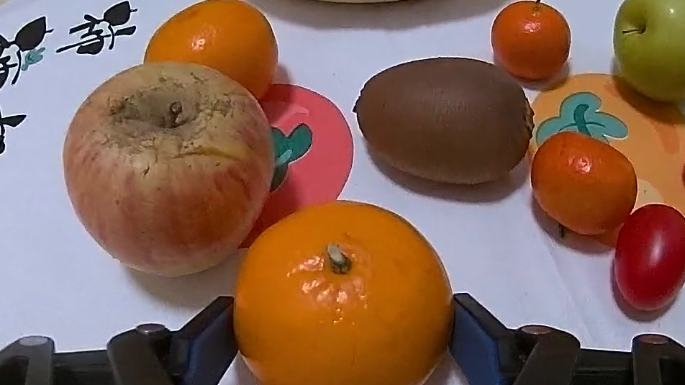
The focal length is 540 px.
Measured in 3D, the distance from the wrinkled red apple at column 170, row 145 to the brown kiwi at column 450, row 119 is 93 mm.
The breadth of the brown kiwi is about 64 mm.
Depth-wise, of the brown kiwi and the wrinkled red apple, the nearer is the wrinkled red apple.
